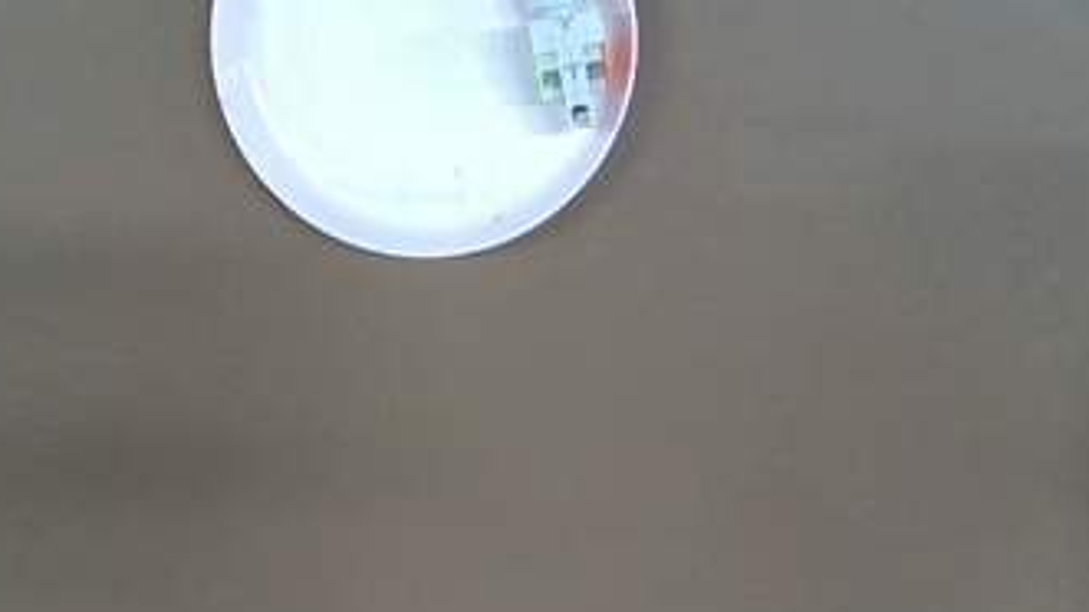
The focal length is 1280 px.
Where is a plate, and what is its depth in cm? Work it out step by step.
Position in the image: (386, 110)
Opposite edges: (212, 39), (636, 39)
Span in the image = 636 - 212 = 424 px
Real span: about 18.7 cm
Distance = focal length * real span / span in the image = 1280 * 18.7 / 424 = 56.5 cm
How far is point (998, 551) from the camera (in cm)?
60.6
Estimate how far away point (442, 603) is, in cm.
63.1
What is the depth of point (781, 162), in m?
0.572
